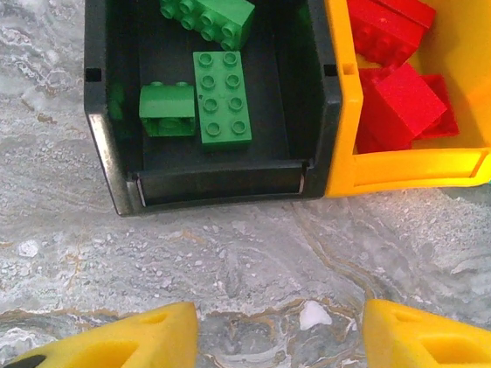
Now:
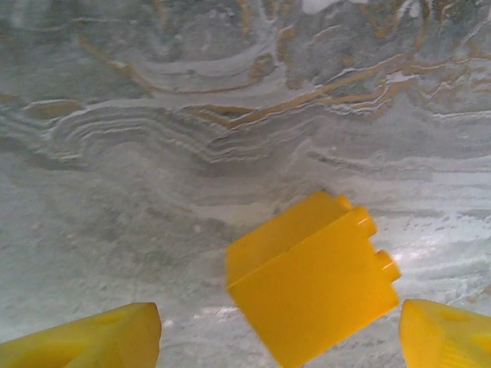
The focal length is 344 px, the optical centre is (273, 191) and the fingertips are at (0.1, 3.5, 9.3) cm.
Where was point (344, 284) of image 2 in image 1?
out of view
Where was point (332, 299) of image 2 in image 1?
out of view
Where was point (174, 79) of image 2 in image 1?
[234, 364]
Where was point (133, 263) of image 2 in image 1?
out of view
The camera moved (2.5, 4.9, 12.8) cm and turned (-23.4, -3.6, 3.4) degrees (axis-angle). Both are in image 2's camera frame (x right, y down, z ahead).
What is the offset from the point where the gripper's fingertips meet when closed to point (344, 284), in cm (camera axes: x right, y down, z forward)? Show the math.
In image 1: out of view, so can't triangulate
Depth by eye ≈ 9.2 cm
Right of the camera = (x - centre x) · depth / focal length = (344 - 273) · 9.2 / 344 = 1.9 cm
Down from the camera = (y - centre y) · depth / focal length = (284 - 191) · 9.2 / 344 = 2.5 cm
From the fingertips = (right, down, depth) - fingertips = (1.9, 2.5, 9.2) - (0.1, 3.5, 9.3) = (1.8, -1.0, -0.1) cm
Between the fingers? yes
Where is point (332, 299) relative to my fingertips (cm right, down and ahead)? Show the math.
In image 1: out of view, so can't triangulate
Depth by eye ≈ 9.2 cm
Right of the camera = (x - centre x) · depth / focal length = (332 - 273) · 9.2 / 344 = 1.6 cm
Down from the camera = (y - centre y) · depth / focal length = (299 - 191) · 9.2 / 344 = 2.9 cm
From the fingertips = (right, down, depth) - fingertips = (1.6, 2.9, 9.2) - (0.1, 3.5, 9.3) = (1.5, -0.6, -0.1) cm
Between the fingers? yes
